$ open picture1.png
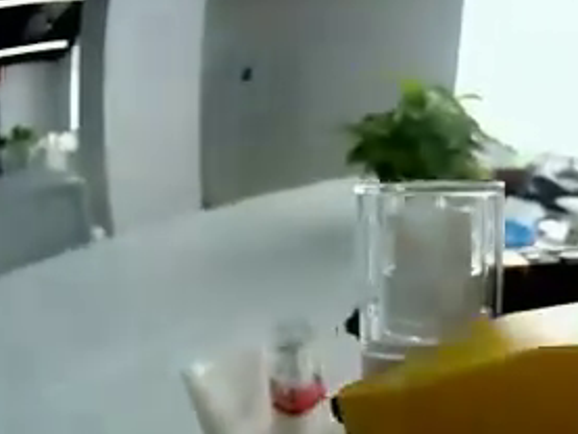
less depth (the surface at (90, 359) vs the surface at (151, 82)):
The surface at (90, 359).
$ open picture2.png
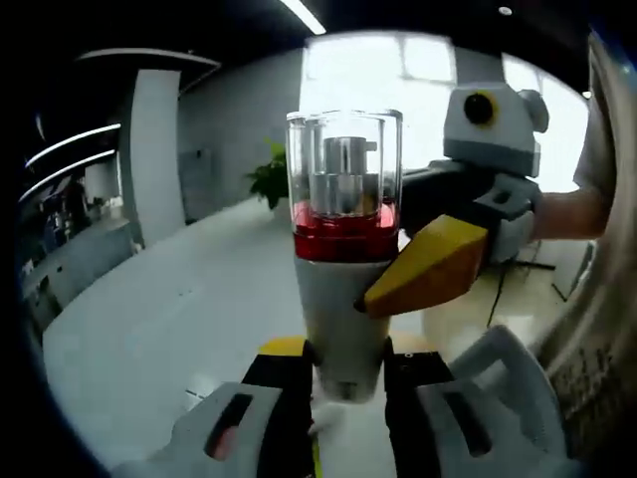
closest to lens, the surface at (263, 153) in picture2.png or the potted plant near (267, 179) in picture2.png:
The potted plant near (267, 179) in picture2.png.
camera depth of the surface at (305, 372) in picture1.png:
10.9 inches.
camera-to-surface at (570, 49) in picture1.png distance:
69.8 inches.
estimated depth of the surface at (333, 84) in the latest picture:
71.3 inches.
